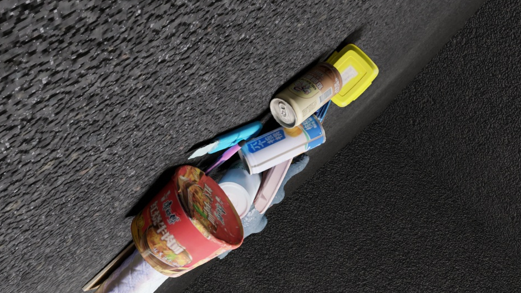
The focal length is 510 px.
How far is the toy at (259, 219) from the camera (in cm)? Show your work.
Edge pixels: (305, 154), (219, 258)
Physical span across the line of sight ≈ 34.4 cm
Apparent span = √((305 - 219)² + (258 - 154)²) = 135 px
Depth = focal length · physical span / apparent span = 510 · 34.4 / 135 = 130.0 cm
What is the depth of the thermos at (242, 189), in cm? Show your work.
Edge pixels: (261, 176), (236, 210)
Physical span across the line of sight ≈ 7.4 cm
Apparent span = √((261 - 236)² + (210 - 176)²) = 42 px
Depth = focal length · physical span / apparent span = 510 · 7.4 / 42 = 89.9 cm
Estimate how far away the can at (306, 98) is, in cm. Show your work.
Edge pixels: (275, 120), (339, 72)
Physical span across the line of sight ≈ 12.6 cm
Apparent span = √((339 - 275)² + (120 - 72)²) = 80 px
Depth = focal length · physical span / apparent span = 510 · 12.6 / 80 = 80.3 cm
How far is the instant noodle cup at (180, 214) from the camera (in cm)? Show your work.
Edge pixels: (223, 190), (153, 267)
Physical span across the line of sight ≈ 14.9 cm
Apparent span = √((223 - 153)² + (267 - 190)²) = 104 px
Depth = focal length · physical span / apparent span = 510 · 14.9 / 104 = 73.1 cm
